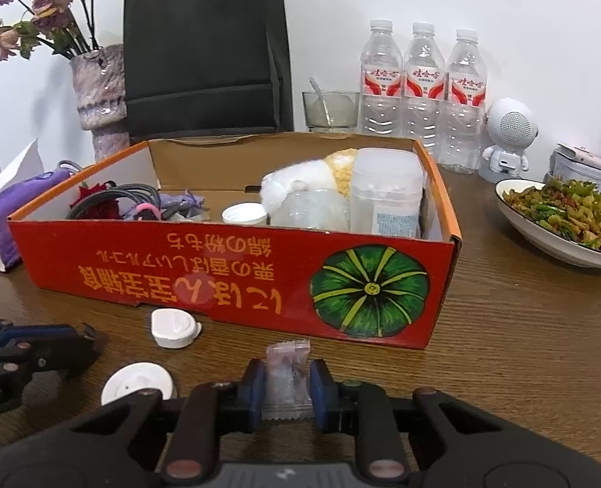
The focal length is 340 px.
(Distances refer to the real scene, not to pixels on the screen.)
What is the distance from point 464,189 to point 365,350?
33.0 cm

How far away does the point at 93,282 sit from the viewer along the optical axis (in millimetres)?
216

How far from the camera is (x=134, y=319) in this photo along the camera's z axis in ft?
0.688

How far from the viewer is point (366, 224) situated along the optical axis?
203mm

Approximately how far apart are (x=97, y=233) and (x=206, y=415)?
0.163 metres

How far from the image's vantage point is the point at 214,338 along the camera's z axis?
194mm

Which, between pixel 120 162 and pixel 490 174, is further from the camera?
pixel 490 174

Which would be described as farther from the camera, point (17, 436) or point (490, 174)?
point (490, 174)

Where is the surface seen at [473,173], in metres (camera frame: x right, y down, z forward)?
(0.272, -0.118, 0.489)

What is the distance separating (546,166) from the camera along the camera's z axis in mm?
477

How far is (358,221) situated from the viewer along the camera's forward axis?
20.7 centimetres

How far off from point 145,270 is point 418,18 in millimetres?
518

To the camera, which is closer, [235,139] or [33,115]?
[235,139]

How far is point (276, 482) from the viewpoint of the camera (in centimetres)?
4.8

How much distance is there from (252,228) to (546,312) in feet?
0.705

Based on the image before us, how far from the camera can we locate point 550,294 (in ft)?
0.725

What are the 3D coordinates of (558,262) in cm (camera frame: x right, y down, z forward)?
(24.7, 0.9, 26.1)

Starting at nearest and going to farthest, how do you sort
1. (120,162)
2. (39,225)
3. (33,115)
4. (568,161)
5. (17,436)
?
(17,436), (39,225), (120,162), (568,161), (33,115)

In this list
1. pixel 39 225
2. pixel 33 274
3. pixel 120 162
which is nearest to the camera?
pixel 39 225

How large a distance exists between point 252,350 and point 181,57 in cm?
45.2

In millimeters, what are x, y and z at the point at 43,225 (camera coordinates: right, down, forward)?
(-184, -19, 197)

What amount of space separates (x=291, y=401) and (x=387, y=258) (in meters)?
0.076

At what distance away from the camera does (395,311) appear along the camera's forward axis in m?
0.167
